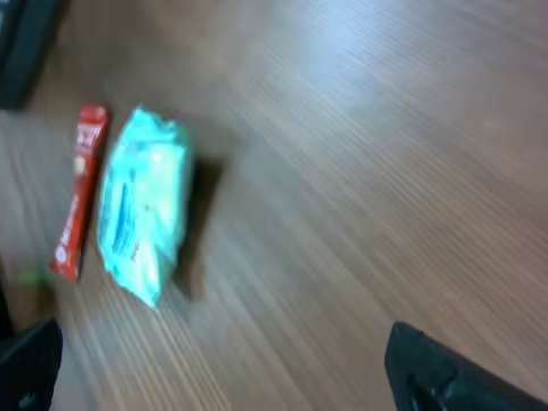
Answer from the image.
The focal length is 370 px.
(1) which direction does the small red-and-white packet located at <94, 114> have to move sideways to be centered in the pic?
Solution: right
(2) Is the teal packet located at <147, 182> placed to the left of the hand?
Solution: yes
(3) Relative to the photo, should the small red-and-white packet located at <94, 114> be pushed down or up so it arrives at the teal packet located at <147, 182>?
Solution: down
